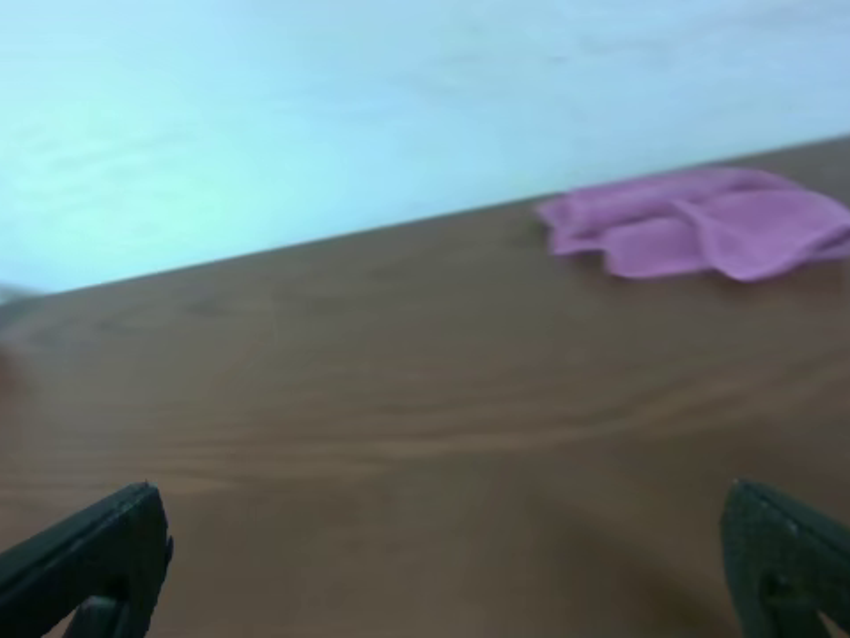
Input: If the hand keeps moving straight where it points, how far until the fingertips are level with the cloth near (734, 220), in centimetres?
Output: 33.8 centimeters
Input: To center the gripper on the cloth near (734, 220), go left or right?
Output: right
